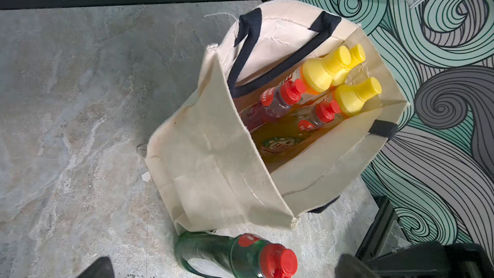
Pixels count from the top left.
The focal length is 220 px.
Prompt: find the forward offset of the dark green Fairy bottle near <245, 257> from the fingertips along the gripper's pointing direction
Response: about 88 mm

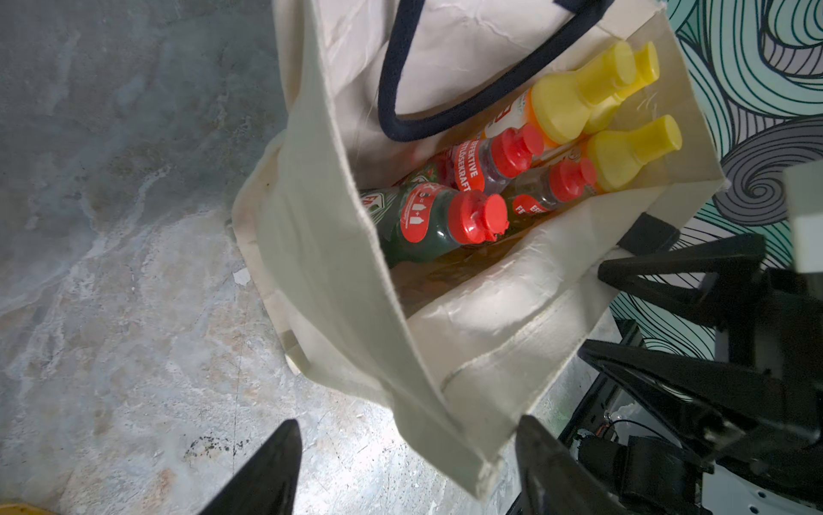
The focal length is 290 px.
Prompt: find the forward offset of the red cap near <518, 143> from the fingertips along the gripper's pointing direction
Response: about 150 mm

